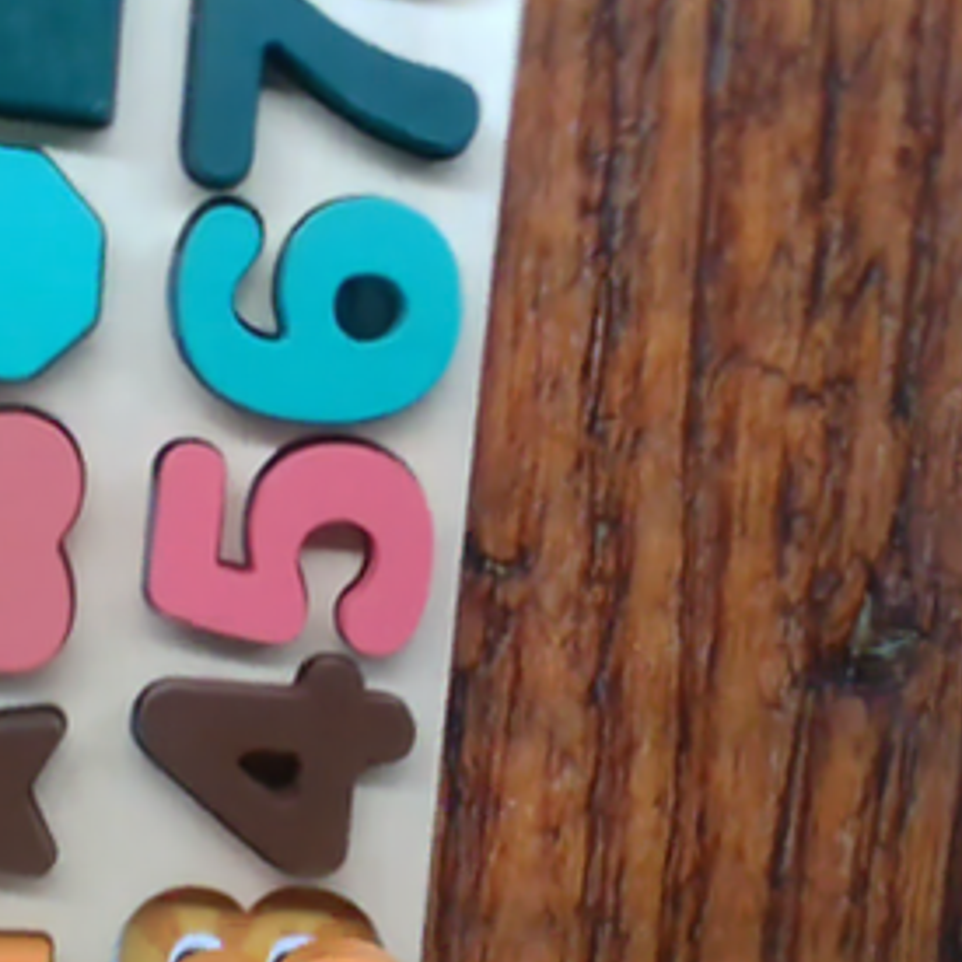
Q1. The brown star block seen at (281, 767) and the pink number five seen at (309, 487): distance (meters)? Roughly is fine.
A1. 0.05 m

